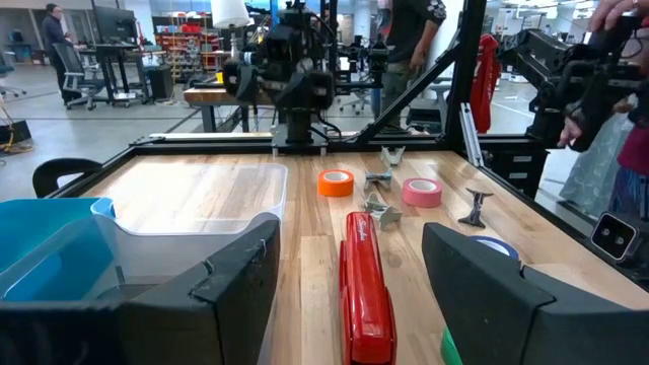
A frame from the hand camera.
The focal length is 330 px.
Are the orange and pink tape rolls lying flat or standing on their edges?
Lying flat

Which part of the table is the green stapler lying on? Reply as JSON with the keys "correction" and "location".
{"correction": "The stapler is red, not green.", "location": "near the front, between the two dark gripper fingers"}

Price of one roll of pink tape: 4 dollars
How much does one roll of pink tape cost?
One roll of pink tape costs 4 dollars.

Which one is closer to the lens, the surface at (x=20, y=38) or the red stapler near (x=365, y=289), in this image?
red stapler near (x=365, y=289)

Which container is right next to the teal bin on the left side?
A clear plastic container is next to the teal bin.

